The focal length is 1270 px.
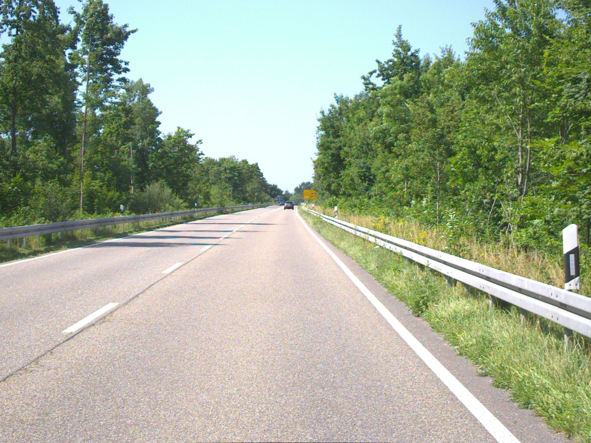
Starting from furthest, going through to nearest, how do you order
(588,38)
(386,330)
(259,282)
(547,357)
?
(588,38), (259,282), (386,330), (547,357)

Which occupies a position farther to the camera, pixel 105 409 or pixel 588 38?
pixel 588 38

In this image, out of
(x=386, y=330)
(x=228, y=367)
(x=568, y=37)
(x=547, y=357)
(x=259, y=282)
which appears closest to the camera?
(x=547, y=357)

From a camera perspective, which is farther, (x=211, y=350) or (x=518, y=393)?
(x=211, y=350)

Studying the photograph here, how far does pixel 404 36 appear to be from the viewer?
69.4 m

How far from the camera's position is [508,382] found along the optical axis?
33.7ft

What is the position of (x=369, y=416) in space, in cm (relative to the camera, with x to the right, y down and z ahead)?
(53, 138, 904)

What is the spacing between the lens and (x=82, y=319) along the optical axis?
1585 centimetres

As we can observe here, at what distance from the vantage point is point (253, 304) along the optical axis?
18.3 m

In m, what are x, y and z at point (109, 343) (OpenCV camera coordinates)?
(-1.94, 1.27, 13.22)

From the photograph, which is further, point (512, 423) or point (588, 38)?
point (588, 38)

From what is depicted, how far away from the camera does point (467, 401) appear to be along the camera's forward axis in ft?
31.5

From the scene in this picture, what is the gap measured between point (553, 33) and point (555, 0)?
12.1ft

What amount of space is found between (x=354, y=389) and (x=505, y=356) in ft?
5.59

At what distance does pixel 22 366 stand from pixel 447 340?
4.83m

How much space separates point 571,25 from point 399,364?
18000 mm

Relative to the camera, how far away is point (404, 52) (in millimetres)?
69286

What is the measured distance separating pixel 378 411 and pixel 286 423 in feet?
2.86

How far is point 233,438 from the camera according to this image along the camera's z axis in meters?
8.12

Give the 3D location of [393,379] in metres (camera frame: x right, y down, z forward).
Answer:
(0.84, 1.34, 10.82)

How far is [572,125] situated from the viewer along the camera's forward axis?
30.5 m

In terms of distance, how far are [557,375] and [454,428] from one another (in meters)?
1.31

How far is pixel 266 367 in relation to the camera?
37.9 feet
